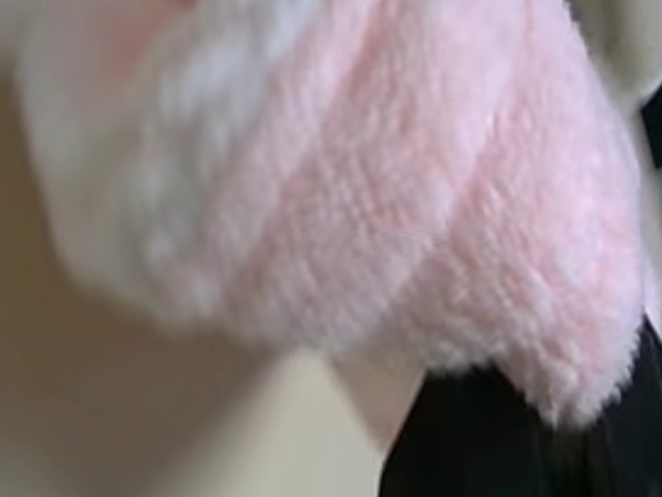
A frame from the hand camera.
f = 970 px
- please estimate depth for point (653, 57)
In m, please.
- I'd estimate 0.423 m.
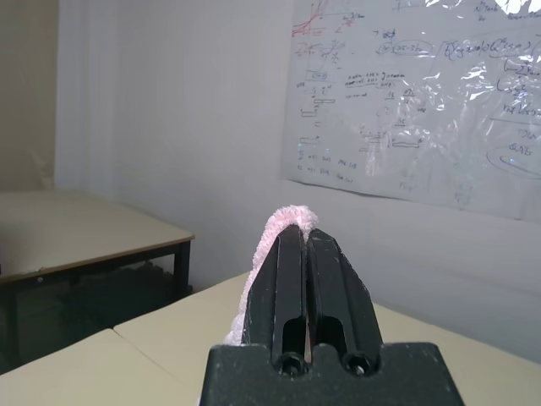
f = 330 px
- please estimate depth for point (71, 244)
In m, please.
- I'd estimate 1.184 m.
